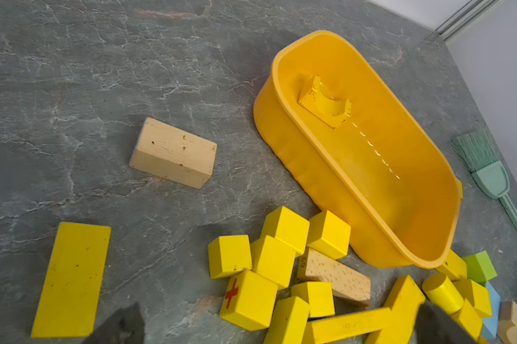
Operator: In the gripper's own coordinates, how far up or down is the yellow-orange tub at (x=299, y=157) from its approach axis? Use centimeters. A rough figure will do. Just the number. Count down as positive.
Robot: 6
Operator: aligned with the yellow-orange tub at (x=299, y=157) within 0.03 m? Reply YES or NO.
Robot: NO
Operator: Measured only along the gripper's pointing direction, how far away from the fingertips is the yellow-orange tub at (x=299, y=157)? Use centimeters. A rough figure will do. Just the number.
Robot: 21
